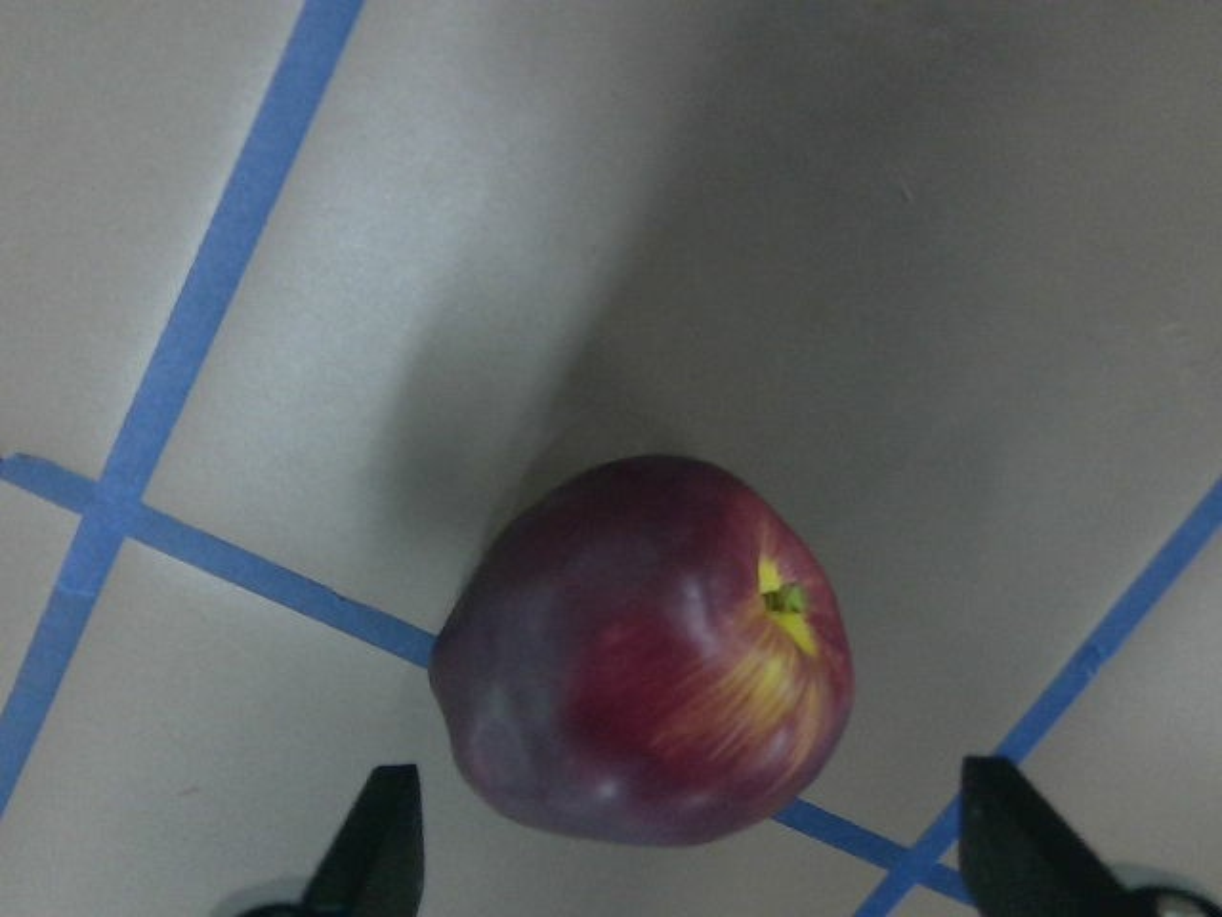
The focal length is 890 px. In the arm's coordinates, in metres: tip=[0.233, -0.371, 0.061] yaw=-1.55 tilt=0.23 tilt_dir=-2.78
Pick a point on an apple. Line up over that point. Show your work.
Apple: pixel (642, 667)
Where the gripper would land: (684, 777)
Offset right in the image ≈ -0.007 m
Offset up in the image ≈ 0.018 m
Image right, in the arm's axes = (cos(yaw), sin(yaw)) = (cos(-1.55), sin(-1.55)) = (0.021, -1.000)
Image up, in the arm's axes = (-sin(yaw), cos(yaw)) = (1.000, 0.021)
Move = offset right × image right + offset up × image up = -0.007 × (0.021, -1.000) + 0.018 × (1.000, 0.021) = (0.018, 0.007) m
Target = tip + move = (0.233, -0.371) + (0.018, 0.007) = (0.251, -0.364) m
Length of the move = √(0.018² + 0.007²) = 0.019 m
Lined up already (within 0.02 m)? 0.019 < 0.02, so yes
